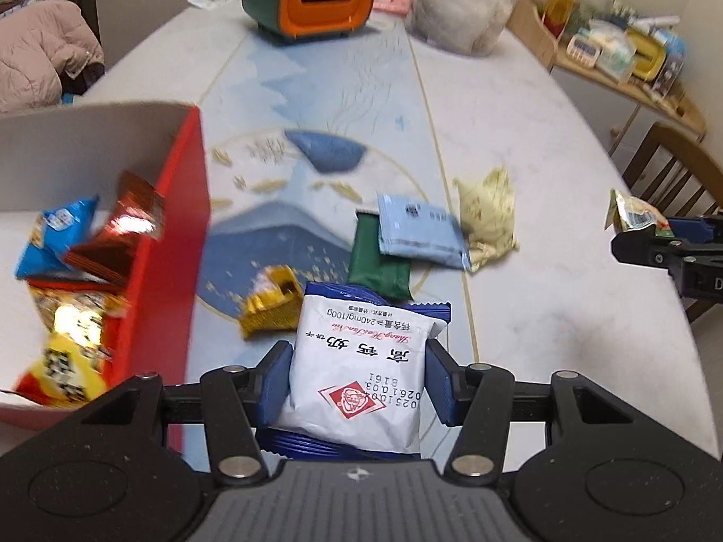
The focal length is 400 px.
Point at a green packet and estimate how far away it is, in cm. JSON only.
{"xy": [374, 271], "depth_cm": 30.2}
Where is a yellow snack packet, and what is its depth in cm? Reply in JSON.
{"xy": [486, 201], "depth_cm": 31.9}
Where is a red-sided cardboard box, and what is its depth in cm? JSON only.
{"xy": [41, 148], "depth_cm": 24.4}
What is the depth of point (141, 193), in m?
0.249
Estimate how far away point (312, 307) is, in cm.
15.2
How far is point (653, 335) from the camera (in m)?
0.322
